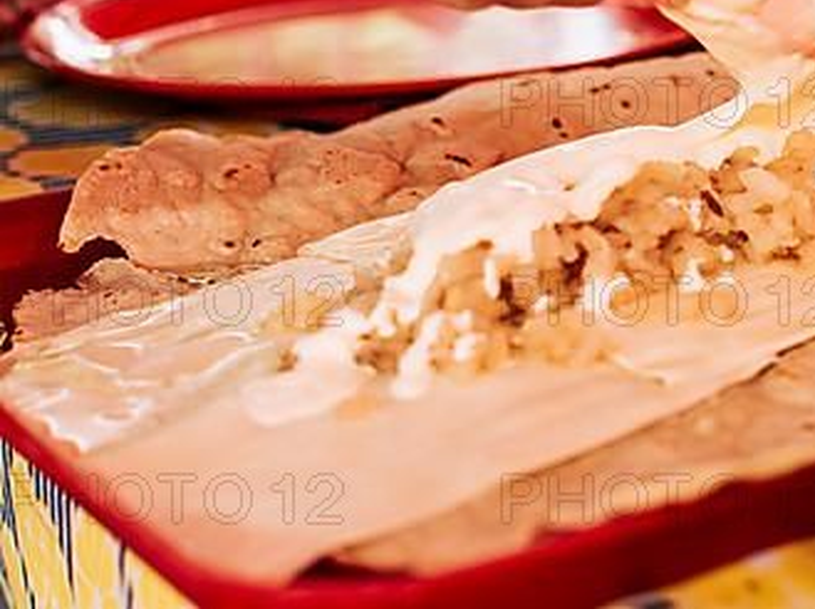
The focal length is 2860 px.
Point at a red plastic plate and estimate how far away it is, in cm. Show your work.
Pixel: (320, 35)
Endpoints: (28, 35), (687, 40)
Apparent size = √((687 − 28)² + (40 − 35)²) = 659 px
Real size ≈ 23.5 cm
Distance from the camera = focal length × real size / apparent size = 2860 × 23.5 / 659 = 102.0 cm
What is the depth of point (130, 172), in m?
0.784
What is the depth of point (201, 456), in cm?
64.7
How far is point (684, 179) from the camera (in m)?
0.739
